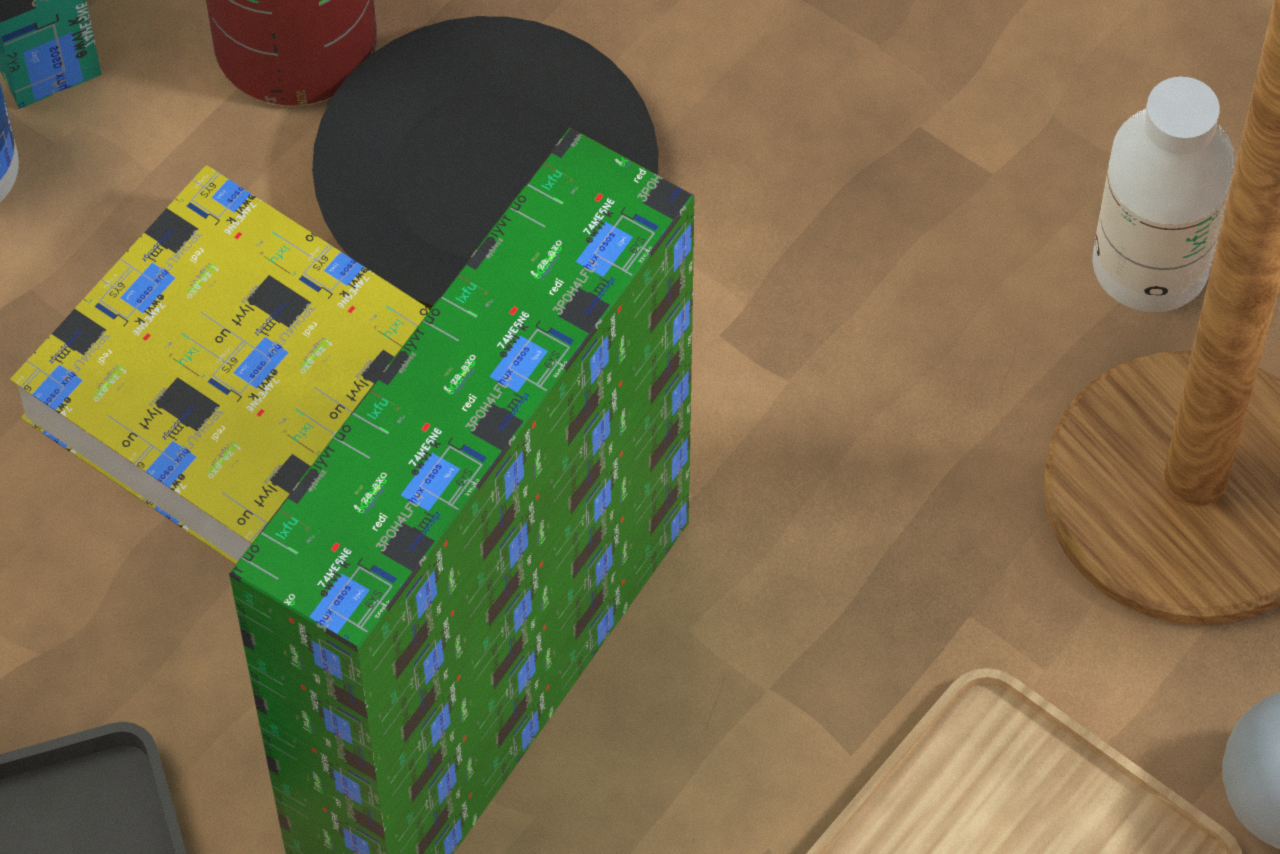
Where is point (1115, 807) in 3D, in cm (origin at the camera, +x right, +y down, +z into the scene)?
(19.5, 15.6, 172.8)

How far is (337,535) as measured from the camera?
148.8 centimetres

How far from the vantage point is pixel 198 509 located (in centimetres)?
176.5

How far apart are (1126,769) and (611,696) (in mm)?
215

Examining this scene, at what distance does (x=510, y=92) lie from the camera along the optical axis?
1.890 meters

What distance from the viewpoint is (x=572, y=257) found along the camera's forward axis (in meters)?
1.542

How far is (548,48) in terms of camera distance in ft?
6.200

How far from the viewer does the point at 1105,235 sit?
5.956 ft

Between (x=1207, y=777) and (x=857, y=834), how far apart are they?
5.81 inches

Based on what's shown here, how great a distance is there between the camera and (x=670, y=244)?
1.559 metres

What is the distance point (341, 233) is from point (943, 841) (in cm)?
38.0

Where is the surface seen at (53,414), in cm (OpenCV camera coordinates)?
(-25.0, -0.5, 179.0)

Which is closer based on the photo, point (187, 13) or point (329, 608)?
point (329, 608)

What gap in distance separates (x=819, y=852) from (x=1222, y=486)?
23.5 cm

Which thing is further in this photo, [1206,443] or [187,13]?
[187,13]

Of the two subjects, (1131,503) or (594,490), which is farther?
(1131,503)

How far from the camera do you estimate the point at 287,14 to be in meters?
1.822
